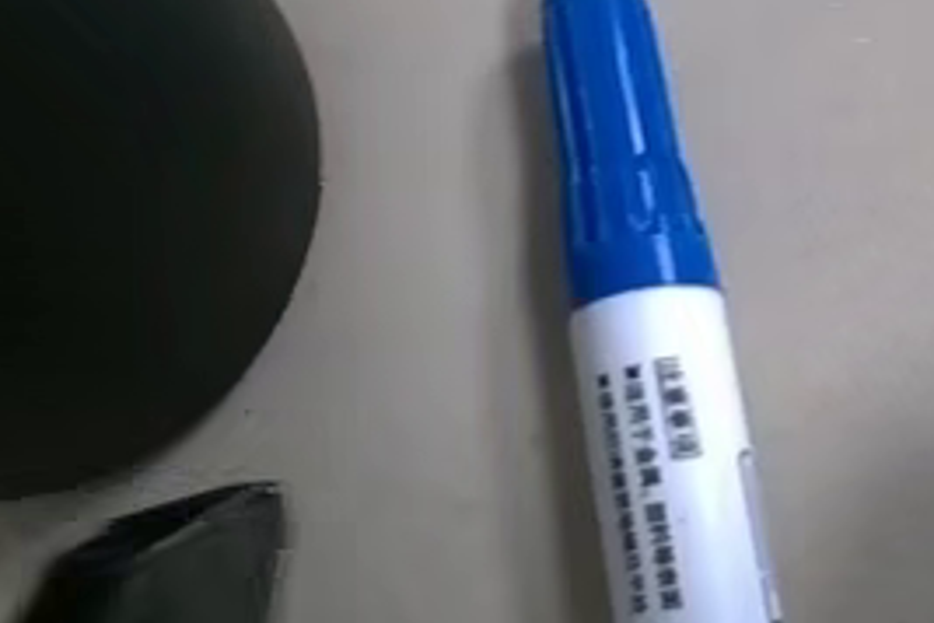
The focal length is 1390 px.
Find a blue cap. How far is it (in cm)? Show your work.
Pixel: (627, 145)
Edge pixels: (556, 137), (673, 118)
Size in the image = sqrt((673 - 556)^2 + (137 - 118)^2) = 119 px
True size ≈ 1.1 cm
Distance from the camera = focal length * true size / size in the image = 1390 * 1.1 / 119 = 12.8 cm
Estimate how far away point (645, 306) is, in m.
0.116
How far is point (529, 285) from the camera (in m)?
0.129
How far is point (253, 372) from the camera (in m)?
0.131
